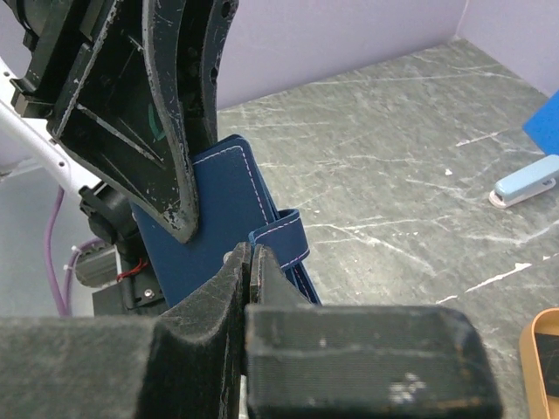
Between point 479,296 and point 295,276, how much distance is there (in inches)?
15.56

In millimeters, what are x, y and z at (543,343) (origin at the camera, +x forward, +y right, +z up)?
(416, 287, -146)

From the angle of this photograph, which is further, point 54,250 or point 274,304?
point 54,250

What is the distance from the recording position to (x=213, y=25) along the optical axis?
0.181 metres

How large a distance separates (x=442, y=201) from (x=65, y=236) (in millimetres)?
587

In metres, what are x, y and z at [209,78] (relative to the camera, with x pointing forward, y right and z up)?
(0.189, -0.035, 0.066)

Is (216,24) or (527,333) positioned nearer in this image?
(216,24)

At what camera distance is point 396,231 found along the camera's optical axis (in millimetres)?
548

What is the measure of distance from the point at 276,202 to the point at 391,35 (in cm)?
47.7

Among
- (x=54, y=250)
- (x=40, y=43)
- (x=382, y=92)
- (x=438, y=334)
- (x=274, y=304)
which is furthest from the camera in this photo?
(x=382, y=92)

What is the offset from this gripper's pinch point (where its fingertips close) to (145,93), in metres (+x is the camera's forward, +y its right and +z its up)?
(0.021, -0.052, 0.071)

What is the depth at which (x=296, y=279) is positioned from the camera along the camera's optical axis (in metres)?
0.180

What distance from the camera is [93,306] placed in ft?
1.668

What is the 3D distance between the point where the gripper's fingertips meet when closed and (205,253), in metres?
0.041

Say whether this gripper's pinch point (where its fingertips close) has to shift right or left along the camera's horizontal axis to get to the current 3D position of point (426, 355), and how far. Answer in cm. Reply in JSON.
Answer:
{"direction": "right", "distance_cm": 2.2}

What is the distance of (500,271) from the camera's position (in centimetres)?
49.8

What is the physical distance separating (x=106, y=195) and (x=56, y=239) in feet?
0.721

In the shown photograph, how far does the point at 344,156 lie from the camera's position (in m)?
0.648

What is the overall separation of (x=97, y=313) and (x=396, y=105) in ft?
2.017

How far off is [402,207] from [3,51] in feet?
2.118

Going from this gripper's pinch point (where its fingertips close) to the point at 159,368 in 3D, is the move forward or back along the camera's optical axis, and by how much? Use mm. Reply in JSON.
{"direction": "back", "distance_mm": 113}

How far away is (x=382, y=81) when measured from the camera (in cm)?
77.0

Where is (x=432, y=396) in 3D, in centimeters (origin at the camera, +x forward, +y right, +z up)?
(3.0, 1.2, -1.5)

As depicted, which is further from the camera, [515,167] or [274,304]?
[515,167]

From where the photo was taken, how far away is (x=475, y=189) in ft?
1.914

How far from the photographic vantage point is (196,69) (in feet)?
0.601

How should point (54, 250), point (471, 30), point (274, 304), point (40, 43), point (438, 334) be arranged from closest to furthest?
point (438, 334) → point (274, 304) → point (40, 43) → point (54, 250) → point (471, 30)
